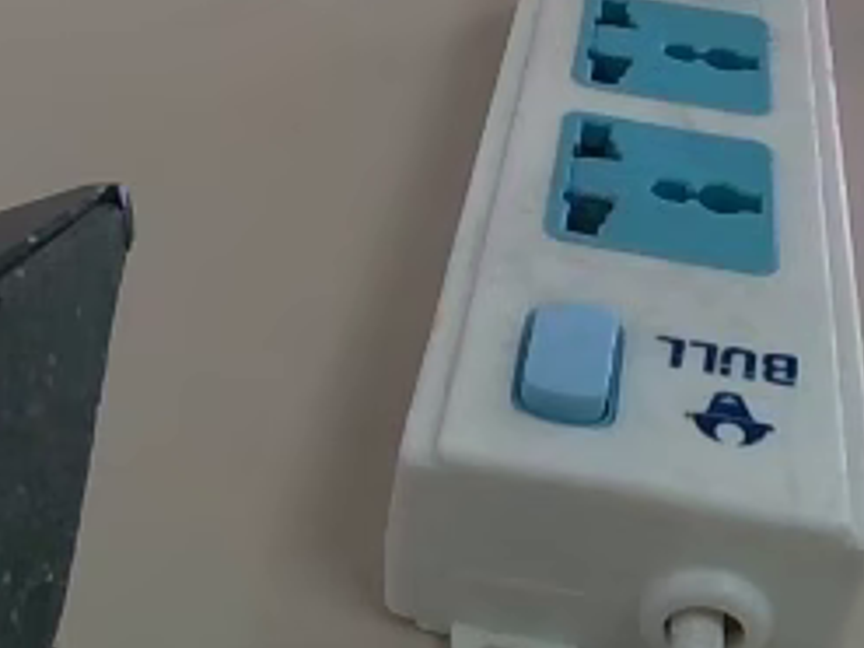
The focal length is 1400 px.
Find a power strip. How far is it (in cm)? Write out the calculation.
Position in the image: (652, 281)
Endpoints: (445, 288), (855, 288)
Span in the image = 855 - 445 = 410 px
True span ≈ 5.6 cm
Depth = focal length * true span / span in the image = 1400 * 5.6 / 410 = 19.1 cm
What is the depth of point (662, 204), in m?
0.202
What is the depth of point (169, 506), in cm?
19.7
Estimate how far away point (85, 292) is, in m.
0.094
